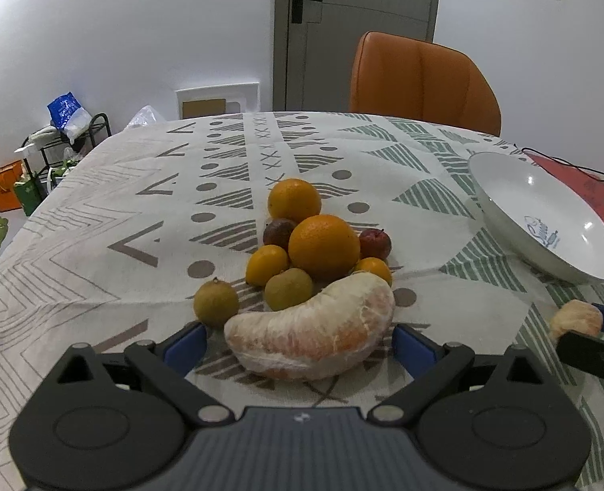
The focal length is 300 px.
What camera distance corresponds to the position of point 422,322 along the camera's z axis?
16.4 centimetres

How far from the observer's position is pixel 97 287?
0.546ft

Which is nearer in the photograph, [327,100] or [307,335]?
[307,335]

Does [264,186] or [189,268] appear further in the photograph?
[264,186]

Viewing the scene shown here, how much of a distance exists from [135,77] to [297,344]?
1765 mm

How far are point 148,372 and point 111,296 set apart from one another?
0.12 meters

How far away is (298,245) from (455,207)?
170 millimetres

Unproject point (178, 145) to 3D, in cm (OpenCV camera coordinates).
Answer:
(-15.2, -12.5, 33.3)

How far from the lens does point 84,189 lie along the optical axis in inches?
10.34

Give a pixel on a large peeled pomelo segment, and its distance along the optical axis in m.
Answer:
(313, 331), 0.135 m

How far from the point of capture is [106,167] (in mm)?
300

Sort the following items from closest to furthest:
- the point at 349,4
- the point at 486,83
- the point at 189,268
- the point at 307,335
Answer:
the point at 307,335 < the point at 189,268 < the point at 486,83 < the point at 349,4

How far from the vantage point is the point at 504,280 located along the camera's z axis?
0.19 m

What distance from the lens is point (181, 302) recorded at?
0.17 metres

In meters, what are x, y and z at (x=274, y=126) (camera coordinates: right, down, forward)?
(-0.038, -0.163, 0.382)

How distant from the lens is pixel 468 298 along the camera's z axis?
0.18m

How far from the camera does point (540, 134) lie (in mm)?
754

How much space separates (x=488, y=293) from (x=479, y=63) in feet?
4.50
